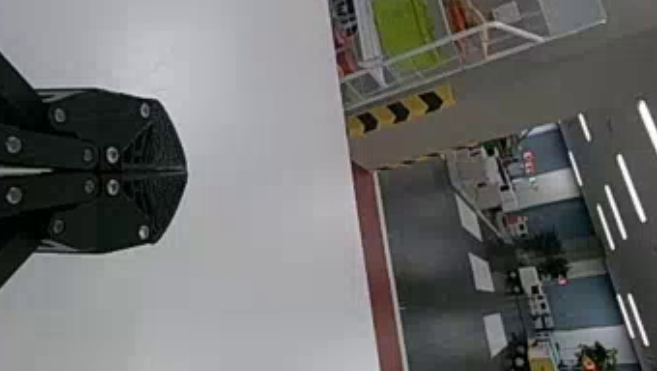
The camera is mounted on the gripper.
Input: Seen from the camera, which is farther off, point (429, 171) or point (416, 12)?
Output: Point (429, 171).
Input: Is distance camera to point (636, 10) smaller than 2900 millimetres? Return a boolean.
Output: True
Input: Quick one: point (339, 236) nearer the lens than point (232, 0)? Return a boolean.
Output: False
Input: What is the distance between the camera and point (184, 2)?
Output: 353 millimetres.
